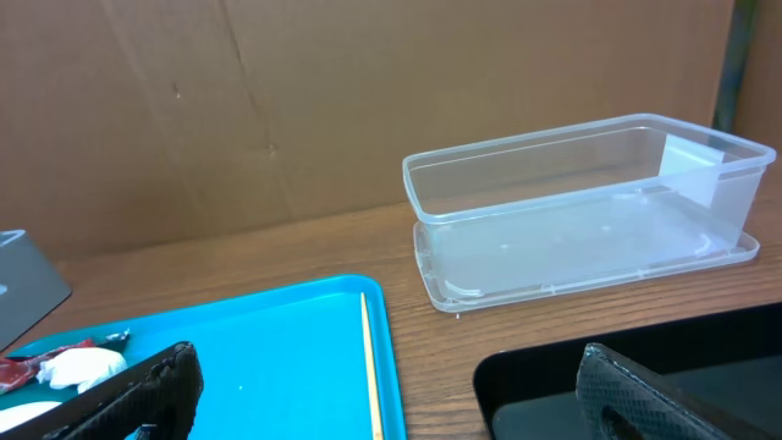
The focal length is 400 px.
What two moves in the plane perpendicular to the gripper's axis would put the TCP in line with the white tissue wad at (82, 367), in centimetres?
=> left by 27.3 centimetres, then down by 19.4 centimetres
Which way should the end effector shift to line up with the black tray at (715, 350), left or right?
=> right
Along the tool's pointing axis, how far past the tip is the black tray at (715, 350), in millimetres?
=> 142 millimetres
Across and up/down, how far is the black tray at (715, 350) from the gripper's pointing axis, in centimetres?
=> right by 22.8 centimetres, then down by 12.7 centimetres
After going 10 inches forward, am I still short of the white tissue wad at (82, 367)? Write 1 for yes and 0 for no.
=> 0
